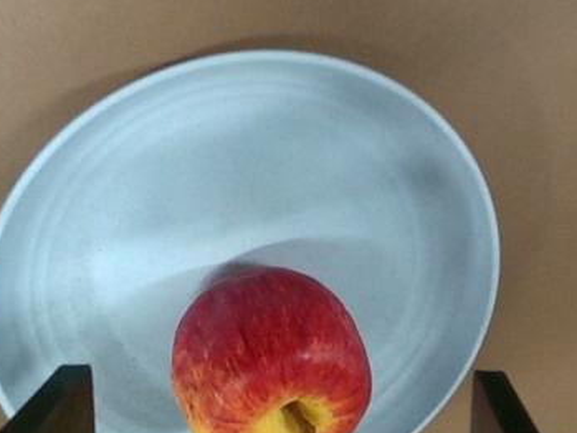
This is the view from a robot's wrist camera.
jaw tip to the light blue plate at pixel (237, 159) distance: 11 centimeters
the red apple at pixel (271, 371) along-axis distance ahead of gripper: 4 centimeters
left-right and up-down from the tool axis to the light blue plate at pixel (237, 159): left by 2 centimeters; up by 6 centimeters
